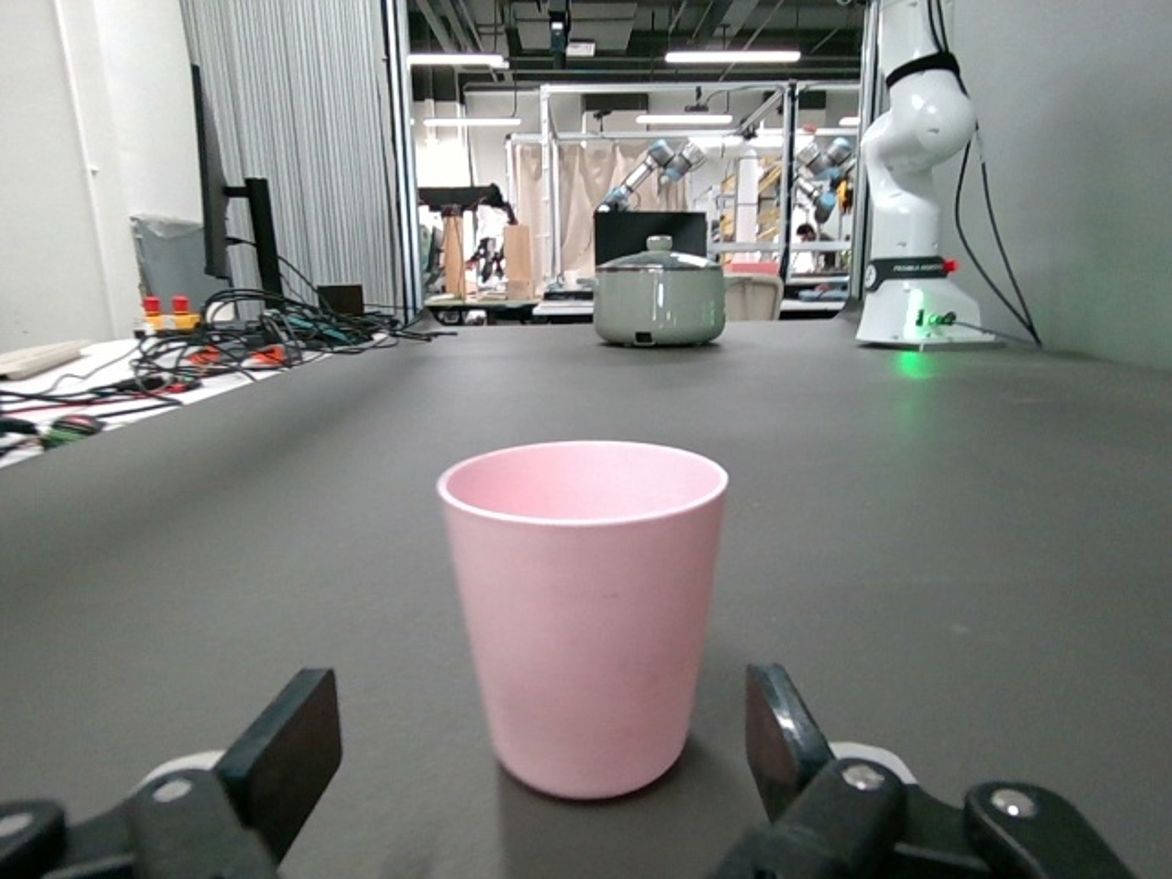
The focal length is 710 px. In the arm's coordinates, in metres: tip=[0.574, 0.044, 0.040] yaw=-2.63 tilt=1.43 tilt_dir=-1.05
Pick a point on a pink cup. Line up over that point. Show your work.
Pink cup: pixel (583, 541)
Going straight down, the gripper lands at: (547, 715)
Gap right in the picture ≈ 0.011 m
Gap up in the picture ≈ 0.001 m
Picture right, in the arm's axes = (cos(yaw), sin(yaw)) = (cos(-2.63), sin(-2.63)) = (-0.872, -0.490)
Picture up, in the arm's axes = (-sin(yaw), cos(yaw)) = (0.490, -0.872)
Move = gap right * picture right + gap up * picture up = 0.011 * (-0.872, -0.490) + 0.001 * (0.490, -0.872) = (-0.009, -0.006) m
Target = tip + move = (0.574, 0.044) + (-0.009, -0.006) = (0.565, 0.038) m
Distance to move = sqrt((-0.009)^2 + (-0.006)^2) = 0.011 m
Already lined up (within 0.02 m)? 0.011 < 0.02, so yes
